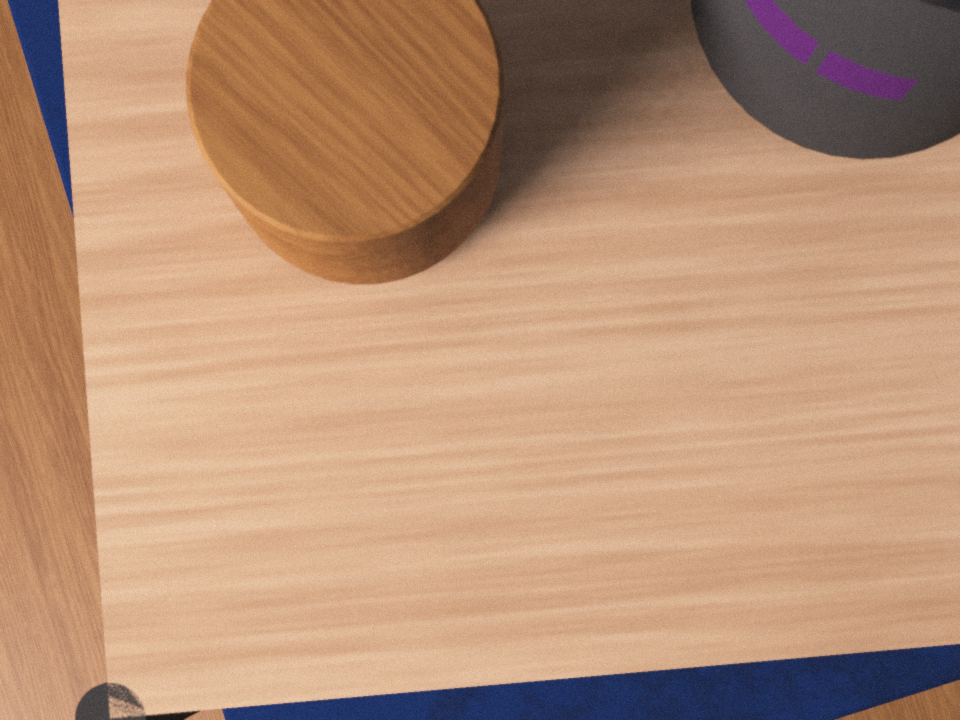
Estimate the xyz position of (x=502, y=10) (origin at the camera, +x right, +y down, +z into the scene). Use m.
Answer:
(0.004, -0.066, 0.433)

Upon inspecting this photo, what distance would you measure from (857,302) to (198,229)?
0.12 meters

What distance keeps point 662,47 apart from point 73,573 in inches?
49.53

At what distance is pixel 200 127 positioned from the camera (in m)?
0.37

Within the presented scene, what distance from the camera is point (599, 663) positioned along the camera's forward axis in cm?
42.3

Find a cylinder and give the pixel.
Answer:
[351,127]

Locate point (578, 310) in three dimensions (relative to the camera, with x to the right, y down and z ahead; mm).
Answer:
(18, -9, 428)

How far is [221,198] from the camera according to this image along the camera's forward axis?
430 mm

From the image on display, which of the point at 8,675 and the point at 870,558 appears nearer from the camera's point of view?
the point at 870,558

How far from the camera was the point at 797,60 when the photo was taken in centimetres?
37.4

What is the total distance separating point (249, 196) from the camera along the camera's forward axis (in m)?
0.37

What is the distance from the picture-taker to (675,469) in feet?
1.40

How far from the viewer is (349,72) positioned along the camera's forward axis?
0.37m

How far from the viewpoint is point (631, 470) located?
16.76 inches

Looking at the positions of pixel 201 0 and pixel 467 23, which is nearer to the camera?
pixel 467 23

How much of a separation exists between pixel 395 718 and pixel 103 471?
1.492 ft

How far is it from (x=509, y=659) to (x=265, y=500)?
5.4 centimetres

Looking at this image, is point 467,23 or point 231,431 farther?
point 231,431
